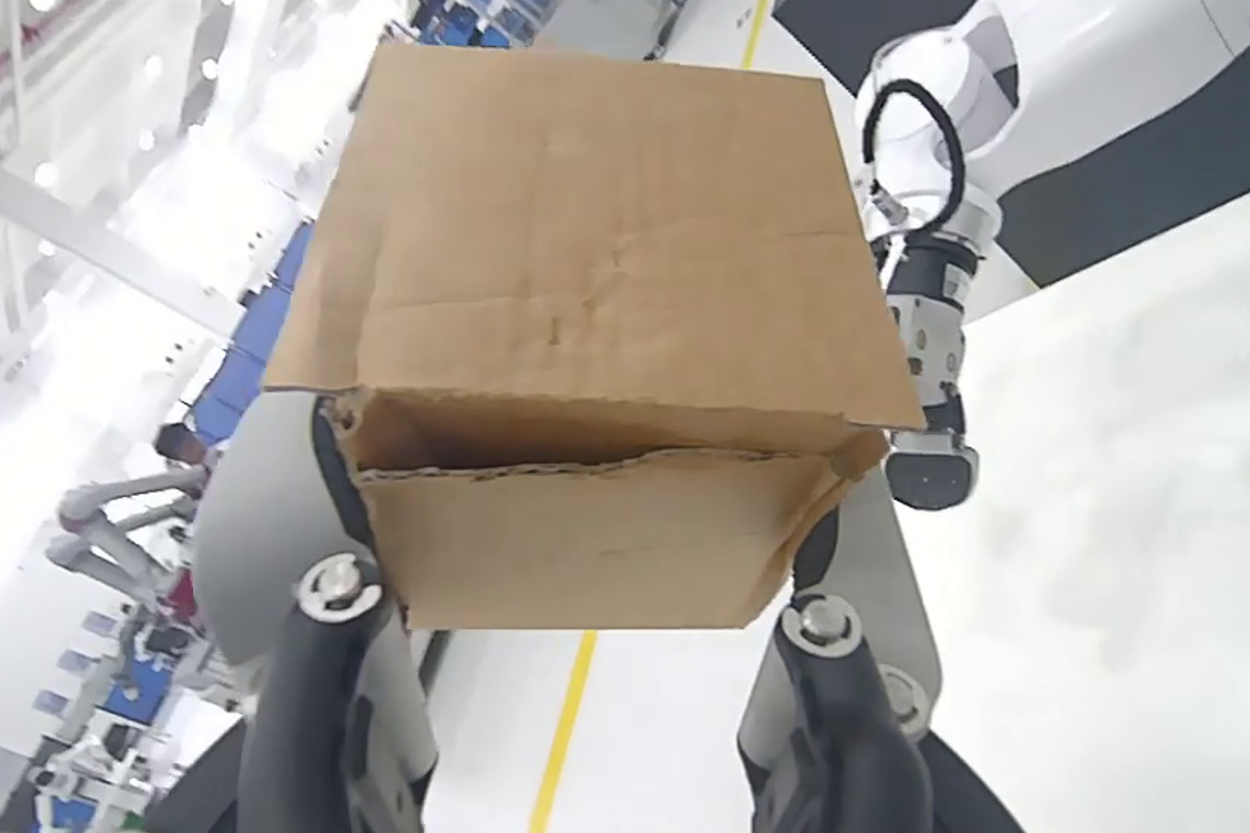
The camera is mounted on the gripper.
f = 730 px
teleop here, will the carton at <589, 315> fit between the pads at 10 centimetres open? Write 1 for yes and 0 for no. 1
